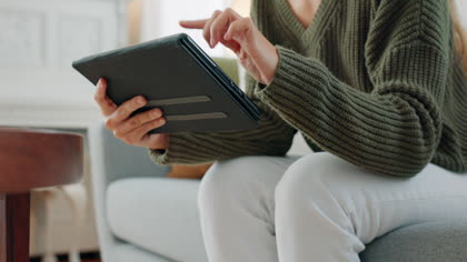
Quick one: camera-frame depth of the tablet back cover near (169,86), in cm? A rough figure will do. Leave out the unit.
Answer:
123
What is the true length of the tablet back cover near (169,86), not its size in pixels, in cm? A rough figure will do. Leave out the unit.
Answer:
26
